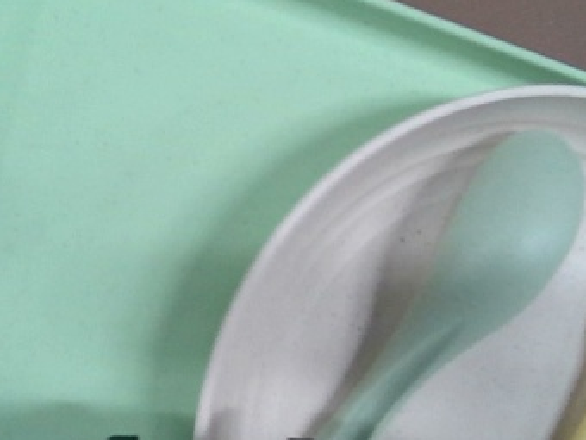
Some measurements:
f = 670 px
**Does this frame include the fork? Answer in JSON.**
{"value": false}

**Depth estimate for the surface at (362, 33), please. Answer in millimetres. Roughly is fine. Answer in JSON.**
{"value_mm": 195}

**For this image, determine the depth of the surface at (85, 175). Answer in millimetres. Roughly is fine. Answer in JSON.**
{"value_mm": 174}

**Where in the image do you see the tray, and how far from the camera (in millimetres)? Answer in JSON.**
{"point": [74, 206], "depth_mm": 174}

